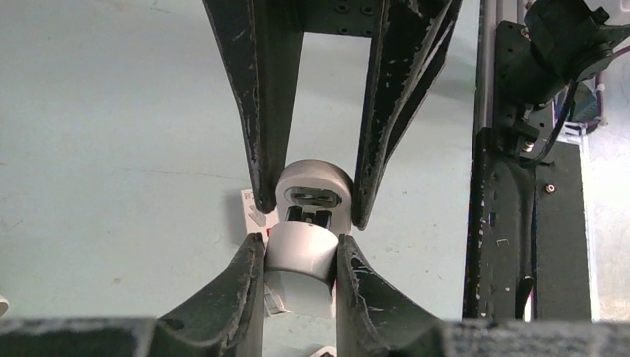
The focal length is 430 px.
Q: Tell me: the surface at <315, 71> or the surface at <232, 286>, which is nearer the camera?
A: the surface at <232, 286>
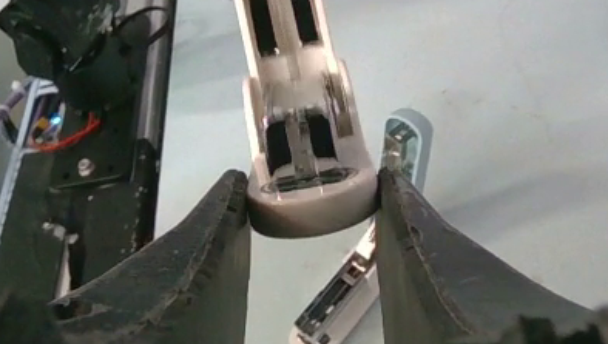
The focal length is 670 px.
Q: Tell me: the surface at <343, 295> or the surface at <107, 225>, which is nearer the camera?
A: the surface at <343, 295>
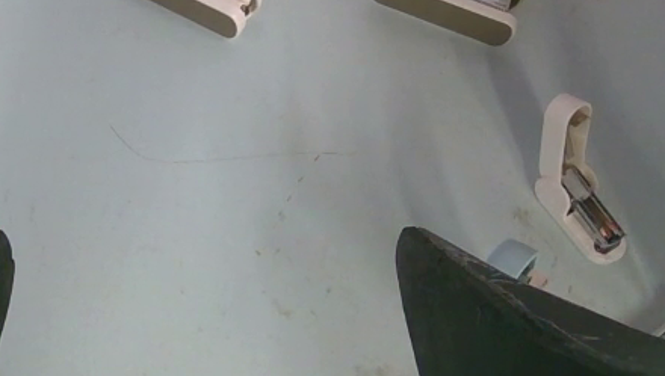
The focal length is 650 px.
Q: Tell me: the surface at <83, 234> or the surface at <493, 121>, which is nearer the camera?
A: the surface at <83, 234>
